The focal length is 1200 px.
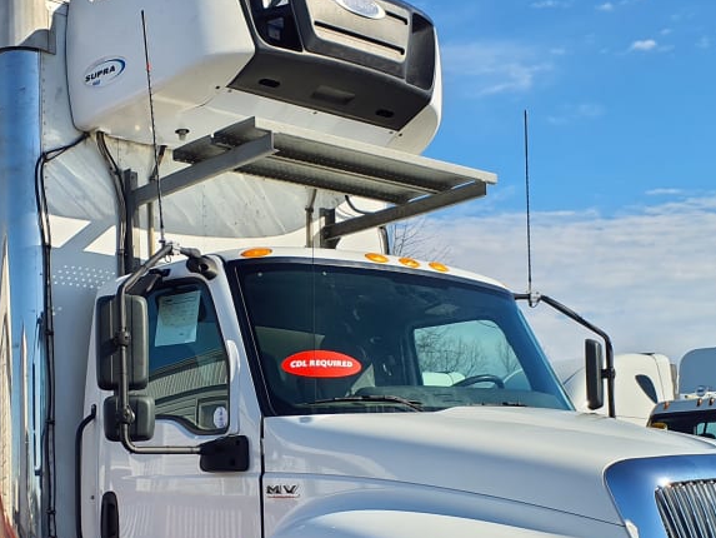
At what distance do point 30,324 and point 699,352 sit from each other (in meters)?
14.4

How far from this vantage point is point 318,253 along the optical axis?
17.8ft

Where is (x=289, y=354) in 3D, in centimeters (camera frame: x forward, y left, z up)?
(500, 29, -36)

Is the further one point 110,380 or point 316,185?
point 316,185

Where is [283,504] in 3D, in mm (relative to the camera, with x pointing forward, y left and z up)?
(4714, 298, -938)

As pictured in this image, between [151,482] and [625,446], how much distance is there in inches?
84.6

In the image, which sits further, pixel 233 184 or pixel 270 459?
pixel 233 184

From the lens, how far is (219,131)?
226 inches

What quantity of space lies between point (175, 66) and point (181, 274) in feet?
3.61

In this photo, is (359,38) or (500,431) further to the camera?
(359,38)

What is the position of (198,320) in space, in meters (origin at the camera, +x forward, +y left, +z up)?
(5.25, 0.71, -0.23)

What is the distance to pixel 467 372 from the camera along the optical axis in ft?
17.8

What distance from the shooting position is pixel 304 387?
491cm

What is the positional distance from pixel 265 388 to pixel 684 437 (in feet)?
5.53

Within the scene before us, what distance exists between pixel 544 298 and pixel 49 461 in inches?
103

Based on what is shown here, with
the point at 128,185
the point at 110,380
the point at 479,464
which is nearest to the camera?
the point at 479,464

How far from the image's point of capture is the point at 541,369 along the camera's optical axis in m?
5.70

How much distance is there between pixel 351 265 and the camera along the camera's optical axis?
17.9ft

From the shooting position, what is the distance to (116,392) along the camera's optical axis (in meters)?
5.25

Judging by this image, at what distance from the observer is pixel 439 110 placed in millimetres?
6903

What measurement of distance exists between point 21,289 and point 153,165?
0.97 m

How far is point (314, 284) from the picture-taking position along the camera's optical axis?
5.25 metres

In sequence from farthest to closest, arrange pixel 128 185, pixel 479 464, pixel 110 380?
pixel 128 185, pixel 110 380, pixel 479 464
